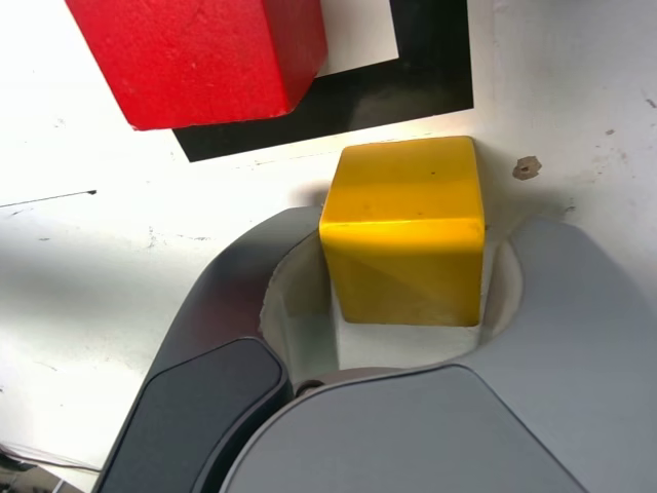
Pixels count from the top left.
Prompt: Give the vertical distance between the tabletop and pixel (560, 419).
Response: 86 mm

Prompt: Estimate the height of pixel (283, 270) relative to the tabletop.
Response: 54 mm

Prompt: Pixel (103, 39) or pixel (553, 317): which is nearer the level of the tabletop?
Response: pixel (103, 39)

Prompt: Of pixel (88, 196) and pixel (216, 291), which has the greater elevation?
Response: pixel (216, 291)

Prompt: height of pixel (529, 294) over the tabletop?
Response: 60 mm

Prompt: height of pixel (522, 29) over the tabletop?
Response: 0 mm

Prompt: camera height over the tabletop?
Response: 116 mm

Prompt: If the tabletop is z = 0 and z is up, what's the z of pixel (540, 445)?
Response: 90 mm

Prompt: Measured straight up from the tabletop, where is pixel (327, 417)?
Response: 90 mm

